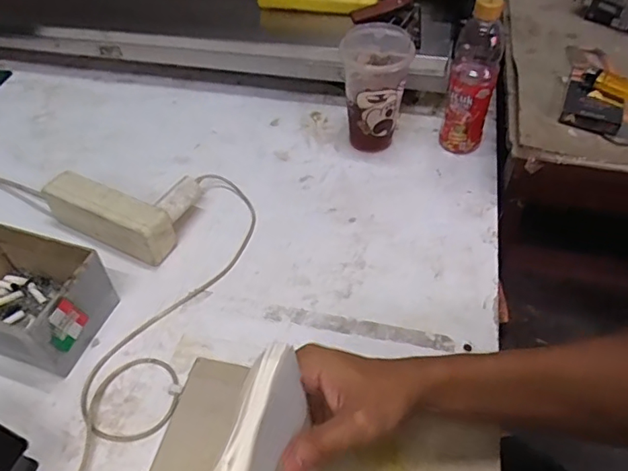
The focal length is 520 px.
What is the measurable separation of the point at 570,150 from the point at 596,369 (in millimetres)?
280

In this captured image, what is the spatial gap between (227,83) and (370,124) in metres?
0.319

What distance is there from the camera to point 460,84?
646 mm

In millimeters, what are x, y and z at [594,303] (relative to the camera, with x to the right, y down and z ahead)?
(717, 174, 1320)

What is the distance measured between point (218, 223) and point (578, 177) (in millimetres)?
425

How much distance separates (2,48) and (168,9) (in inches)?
12.10

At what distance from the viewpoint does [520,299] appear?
4.410ft

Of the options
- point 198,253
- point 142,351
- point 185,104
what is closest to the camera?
point 142,351

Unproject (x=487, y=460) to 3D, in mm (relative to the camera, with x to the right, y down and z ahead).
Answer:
(146, 189, 434)

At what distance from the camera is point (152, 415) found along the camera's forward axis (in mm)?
474

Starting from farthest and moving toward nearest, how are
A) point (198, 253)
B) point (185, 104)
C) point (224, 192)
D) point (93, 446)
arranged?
1. point (185, 104)
2. point (224, 192)
3. point (198, 253)
4. point (93, 446)

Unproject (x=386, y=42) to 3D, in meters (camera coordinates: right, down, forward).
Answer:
(0.092, -0.245, 0.656)

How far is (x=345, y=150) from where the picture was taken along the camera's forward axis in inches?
28.65

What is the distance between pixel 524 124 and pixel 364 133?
0.202 m

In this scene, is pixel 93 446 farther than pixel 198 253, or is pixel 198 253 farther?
pixel 198 253

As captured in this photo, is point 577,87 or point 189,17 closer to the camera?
point 577,87

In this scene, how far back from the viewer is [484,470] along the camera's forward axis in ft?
1.409

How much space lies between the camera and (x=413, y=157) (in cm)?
72.7

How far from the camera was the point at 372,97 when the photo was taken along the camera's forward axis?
0.648 m

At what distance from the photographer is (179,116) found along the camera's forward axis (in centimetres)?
80.3

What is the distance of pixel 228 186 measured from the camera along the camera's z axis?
2.228 ft

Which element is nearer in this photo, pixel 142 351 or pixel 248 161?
pixel 142 351

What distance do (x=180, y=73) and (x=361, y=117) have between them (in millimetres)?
380
